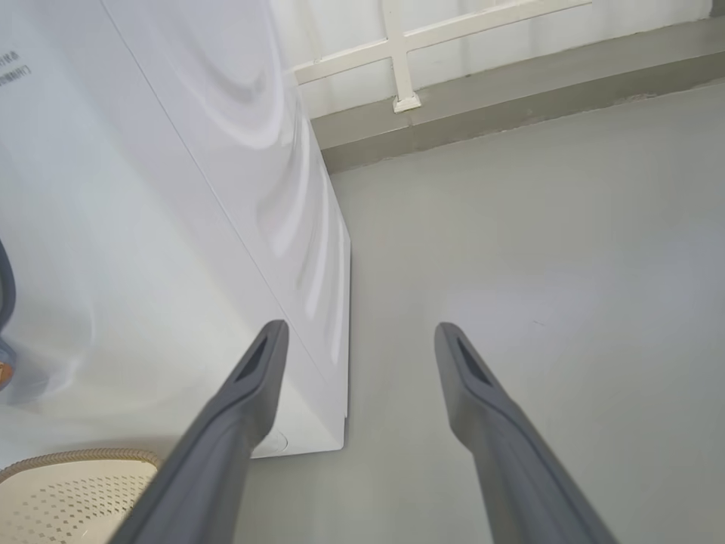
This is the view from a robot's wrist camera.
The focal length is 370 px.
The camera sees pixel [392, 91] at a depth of 96 cm.
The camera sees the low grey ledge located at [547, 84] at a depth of 86 cm.
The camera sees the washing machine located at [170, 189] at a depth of 20 cm.
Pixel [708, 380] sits 38 cm from the camera.
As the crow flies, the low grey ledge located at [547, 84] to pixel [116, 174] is 96 cm.
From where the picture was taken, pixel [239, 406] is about 8 cm away.
